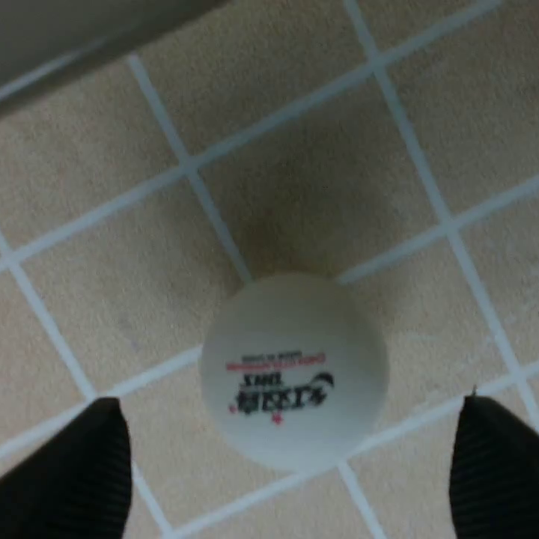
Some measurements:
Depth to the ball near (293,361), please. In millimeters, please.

121

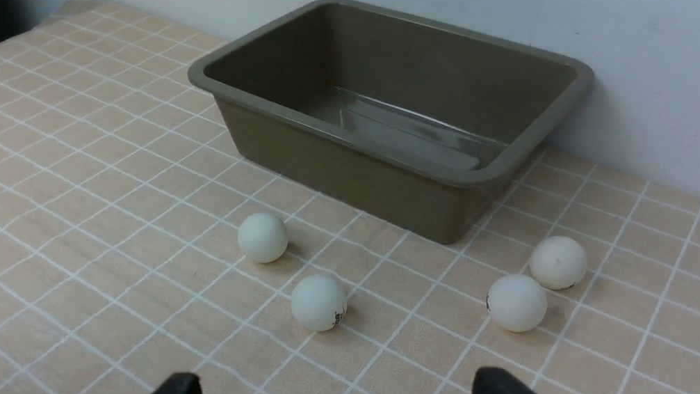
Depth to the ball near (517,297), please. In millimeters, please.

425

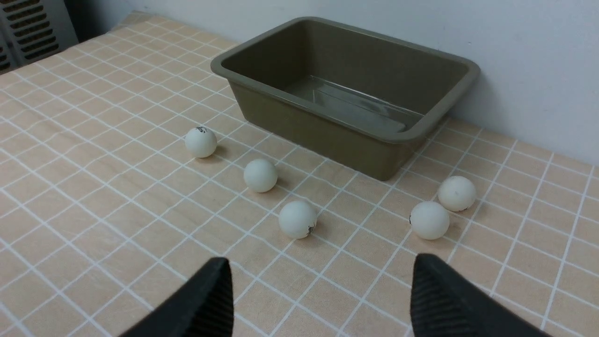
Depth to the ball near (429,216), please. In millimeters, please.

429

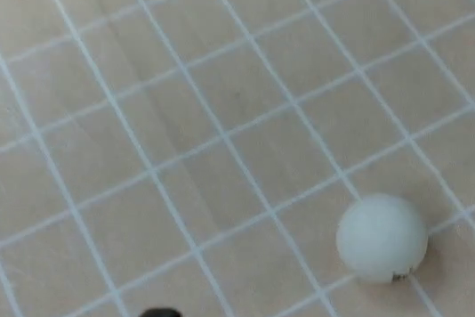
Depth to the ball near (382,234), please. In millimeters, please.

338

